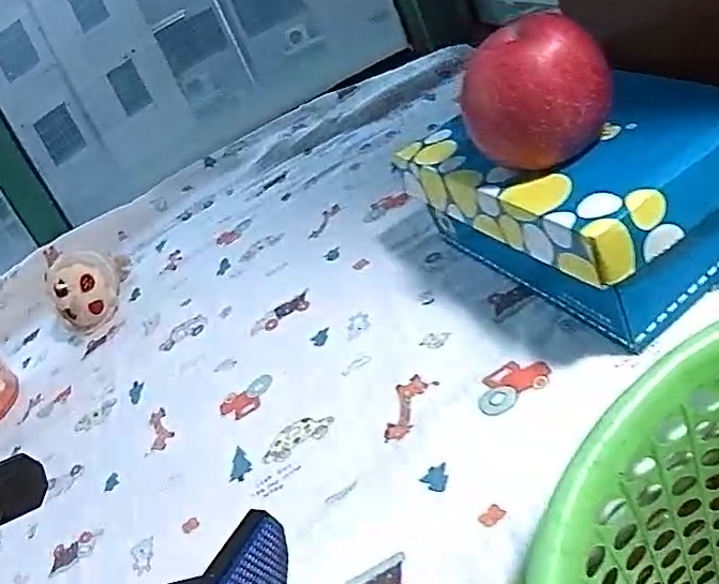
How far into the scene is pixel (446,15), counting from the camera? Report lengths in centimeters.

89.4 centimeters.

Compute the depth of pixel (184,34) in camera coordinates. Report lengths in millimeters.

828 millimeters.

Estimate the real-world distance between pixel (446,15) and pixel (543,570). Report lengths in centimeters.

84.9 centimeters.

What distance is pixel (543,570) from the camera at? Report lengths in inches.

8.2 inches.

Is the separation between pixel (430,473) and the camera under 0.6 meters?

Yes.

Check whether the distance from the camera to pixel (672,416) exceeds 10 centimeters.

Yes.

